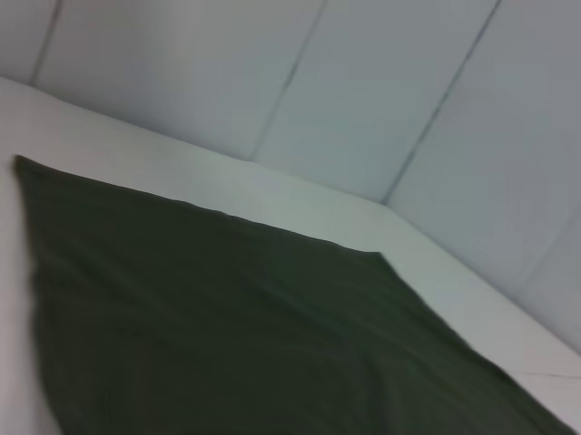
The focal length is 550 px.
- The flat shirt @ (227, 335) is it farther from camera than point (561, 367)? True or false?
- False
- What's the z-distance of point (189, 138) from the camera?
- Approx. 97.5cm
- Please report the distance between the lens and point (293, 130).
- Approx. 106.8cm
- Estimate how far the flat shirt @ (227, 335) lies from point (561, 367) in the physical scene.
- Approx. 56.6cm
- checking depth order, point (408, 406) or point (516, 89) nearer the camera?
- Point (408, 406)
